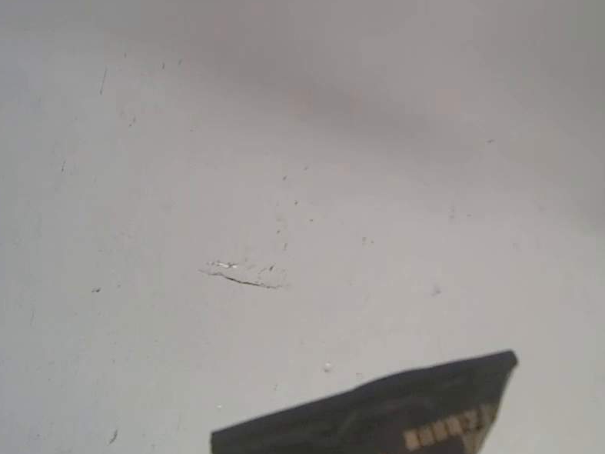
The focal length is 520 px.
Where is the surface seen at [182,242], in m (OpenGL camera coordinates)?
(-0.054, -0.007, -0.247)

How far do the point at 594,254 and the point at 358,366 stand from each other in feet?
0.47

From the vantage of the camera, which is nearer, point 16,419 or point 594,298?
point 16,419

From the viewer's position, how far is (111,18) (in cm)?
24.3

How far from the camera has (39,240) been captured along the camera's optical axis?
24.0 centimetres

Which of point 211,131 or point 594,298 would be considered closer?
point 211,131

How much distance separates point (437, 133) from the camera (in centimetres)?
26.1

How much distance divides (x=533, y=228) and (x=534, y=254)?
0.01m

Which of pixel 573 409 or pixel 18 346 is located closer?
pixel 18 346

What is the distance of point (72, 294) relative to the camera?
0.794 feet

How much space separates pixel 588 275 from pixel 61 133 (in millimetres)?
273

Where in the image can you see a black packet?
(373, 424)

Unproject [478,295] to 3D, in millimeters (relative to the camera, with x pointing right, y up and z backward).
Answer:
(93, -34, -264)

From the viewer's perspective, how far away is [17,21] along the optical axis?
239mm

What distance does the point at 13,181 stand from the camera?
0.784 ft

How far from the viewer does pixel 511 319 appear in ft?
0.87

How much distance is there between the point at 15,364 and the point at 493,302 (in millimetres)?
227

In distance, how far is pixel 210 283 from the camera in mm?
249
